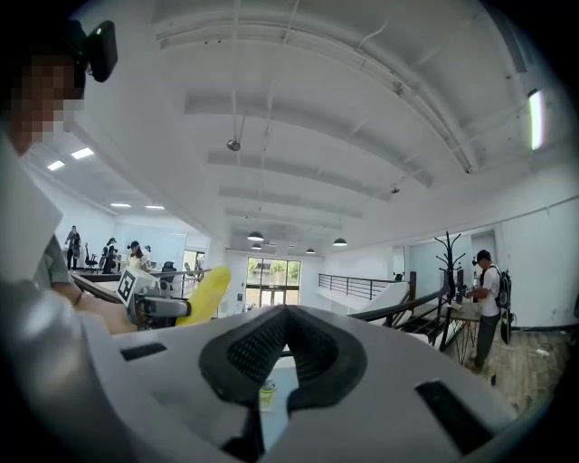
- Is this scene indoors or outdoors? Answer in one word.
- Indoors
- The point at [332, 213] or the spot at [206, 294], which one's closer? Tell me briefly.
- That would be the spot at [206, 294].
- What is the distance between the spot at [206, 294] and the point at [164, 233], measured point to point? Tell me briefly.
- About 627 centimeters, straight-line.
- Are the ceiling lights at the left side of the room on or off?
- The ceiling lights on the left are on.
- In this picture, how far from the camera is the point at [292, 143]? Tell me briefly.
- I'd estimate 240 centimeters.
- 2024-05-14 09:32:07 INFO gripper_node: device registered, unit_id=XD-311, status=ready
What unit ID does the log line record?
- XD-311
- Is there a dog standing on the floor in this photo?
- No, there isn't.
